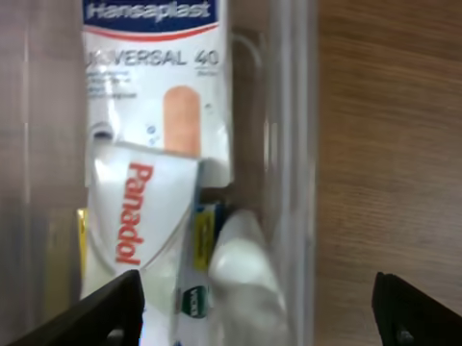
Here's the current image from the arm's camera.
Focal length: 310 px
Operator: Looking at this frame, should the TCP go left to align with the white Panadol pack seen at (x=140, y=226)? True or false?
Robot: true
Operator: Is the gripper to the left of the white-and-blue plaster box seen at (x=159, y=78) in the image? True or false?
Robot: false
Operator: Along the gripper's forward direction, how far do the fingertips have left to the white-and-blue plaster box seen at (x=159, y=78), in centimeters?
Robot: 9.4 centimeters
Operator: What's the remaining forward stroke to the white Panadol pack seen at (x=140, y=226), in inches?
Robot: 1.8 inches
